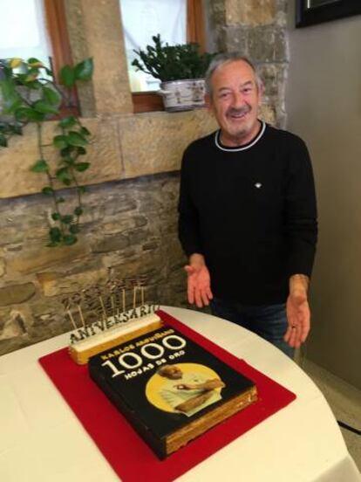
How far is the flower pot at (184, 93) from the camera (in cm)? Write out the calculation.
Edge pixels: (158, 93), (205, 88)
Actual size ≈ 19.8 cm
Size in pixels = √((205 - 158)² + (93 - 88)²) = 47 px
Focal length ≈ 390 px
Depth = focal length · actual size / size in pixels = 390 · 19.8 / 47 = 164.3 cm
